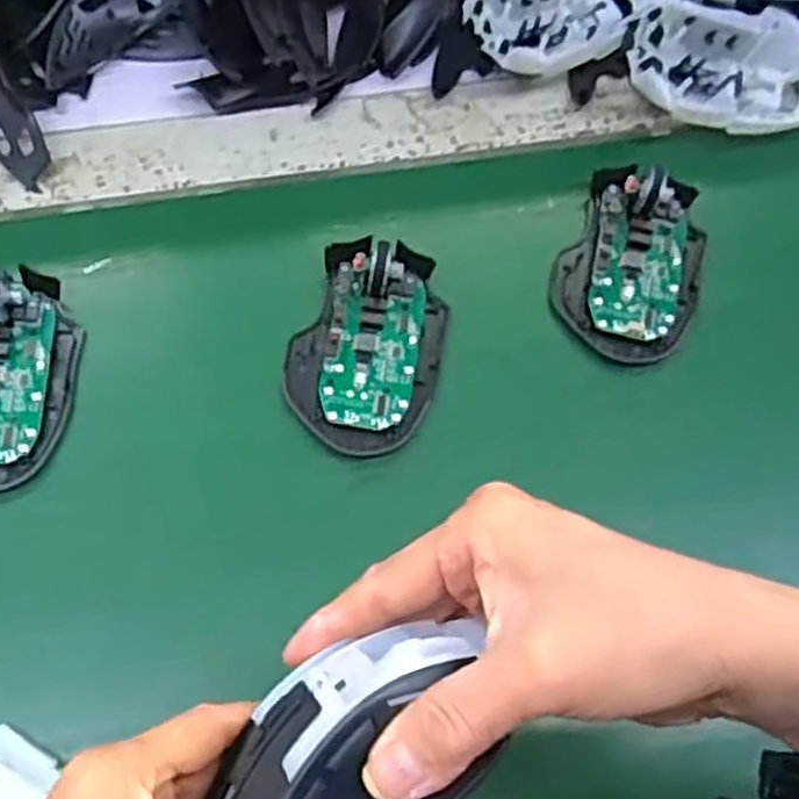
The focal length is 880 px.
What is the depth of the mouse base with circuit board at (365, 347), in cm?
44.1
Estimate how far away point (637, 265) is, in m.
0.45
